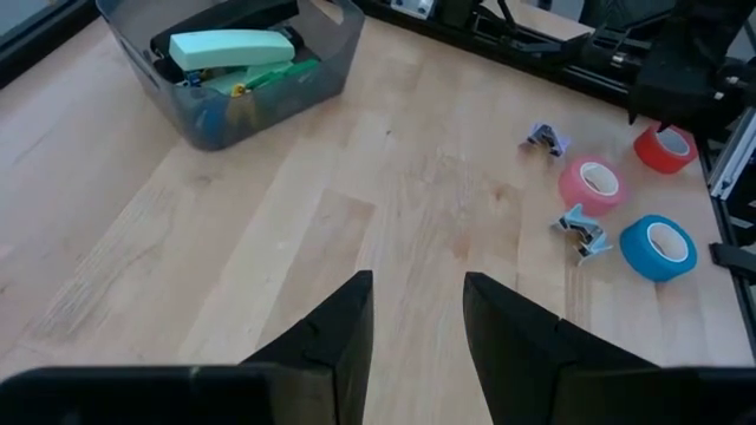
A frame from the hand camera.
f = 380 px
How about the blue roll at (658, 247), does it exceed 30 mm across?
Yes.
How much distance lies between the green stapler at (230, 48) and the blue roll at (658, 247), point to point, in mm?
441 mm.
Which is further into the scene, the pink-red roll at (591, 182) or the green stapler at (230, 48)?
The pink-red roll.
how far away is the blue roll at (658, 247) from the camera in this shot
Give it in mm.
365 mm.
